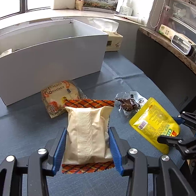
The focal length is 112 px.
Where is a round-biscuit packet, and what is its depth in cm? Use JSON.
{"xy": [58, 97], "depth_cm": 23.2}
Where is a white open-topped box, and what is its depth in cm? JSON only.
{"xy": [46, 60], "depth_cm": 20.6}
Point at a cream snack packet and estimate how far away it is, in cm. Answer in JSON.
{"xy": [87, 133], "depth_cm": 10.8}
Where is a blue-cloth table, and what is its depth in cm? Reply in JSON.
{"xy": [20, 131], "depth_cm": 18.8}
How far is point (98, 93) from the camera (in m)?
0.277
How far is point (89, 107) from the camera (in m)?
0.121
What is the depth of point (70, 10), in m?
0.515
